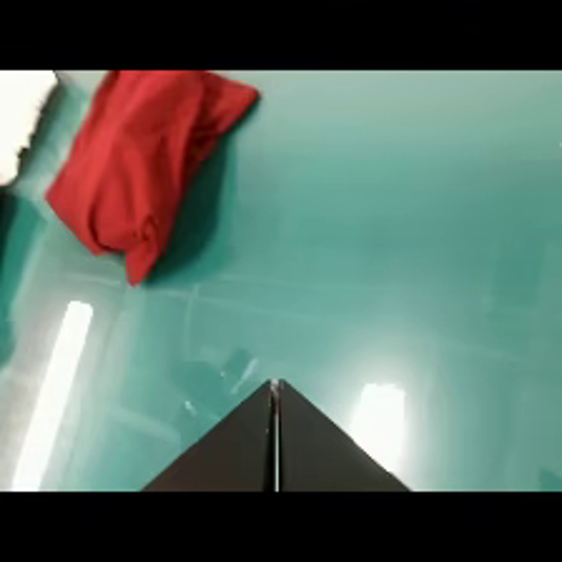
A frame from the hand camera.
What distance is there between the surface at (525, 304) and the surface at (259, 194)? 10.9 in
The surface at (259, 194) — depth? 23.4 in
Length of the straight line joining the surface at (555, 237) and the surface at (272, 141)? 11.5 in
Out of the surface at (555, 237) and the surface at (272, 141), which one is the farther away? the surface at (272, 141)
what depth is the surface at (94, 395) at 25.1 in
